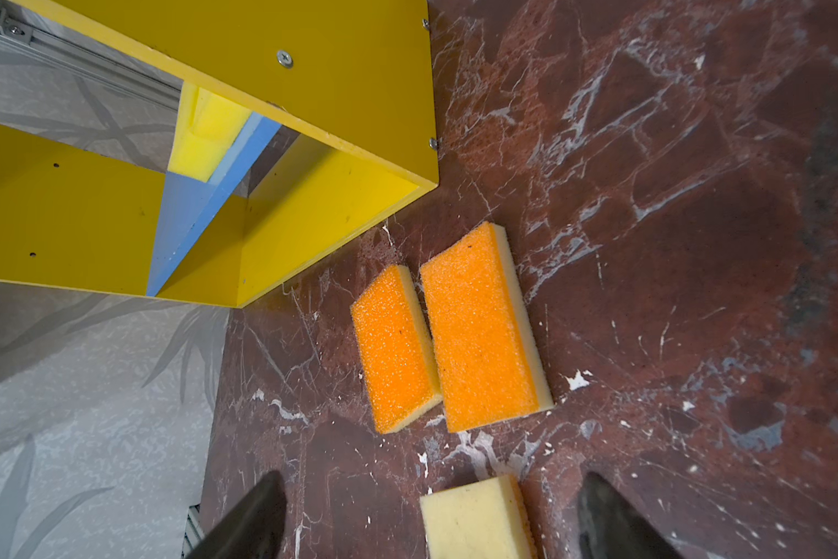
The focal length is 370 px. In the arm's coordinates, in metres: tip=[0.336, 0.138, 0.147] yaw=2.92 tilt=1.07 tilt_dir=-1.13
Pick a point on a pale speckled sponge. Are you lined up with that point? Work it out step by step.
Pale speckled sponge: at (479, 537)
Going straight down, the gripper lands at: (631, 442)
Error right in the image: about -0.083 m
Error up in the image: about -0.051 m
Image right, in the arm's axes = (cos(yaw), sin(yaw)) = (cos(2.92), sin(2.92)) = (-0.976, 0.220)
Image up, in the arm's axes = (-sin(yaw), cos(yaw)) = (-0.220, -0.976)
Move = error right * image right + error up * image up = -0.083 * (-0.976, 0.220) + (-0.051) * (-0.220, -0.976) = (0.092, 0.032) m
Goal = tip + move = (0.336, 0.138) + (0.092, 0.032) = (0.428, 0.170) m
Distance to move = sqrt(0.092^2 + 0.032^2) = 0.097 m
Lined up (within 0.02 m)? 0.097 >= 0.02, so no
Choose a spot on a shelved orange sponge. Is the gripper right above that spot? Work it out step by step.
Shelved orange sponge: at (493, 383)
Going straight down, the gripper lands at: (631, 442)
Error right in the image: about -0.067 m
Error up in the image: about 0.028 m
Image right, in the arm's axes = (cos(yaw), sin(yaw)) = (cos(2.92), sin(2.92)) = (-0.976, 0.220)
Image up, in the arm's axes = (-sin(yaw), cos(yaw)) = (-0.220, -0.976)
Move = error right * image right + error up * image up = -0.067 * (-0.976, 0.220) + 0.028 * (-0.220, -0.976) = (0.059, -0.042) m
Goal = tip + move = (0.336, 0.138) + (0.059, -0.042) = (0.395, 0.096) m
Distance to move = sqrt(0.059^2 + (-0.042)^2) = 0.072 m
Lined up (within 0.02 m)? 0.072 >= 0.02, so no
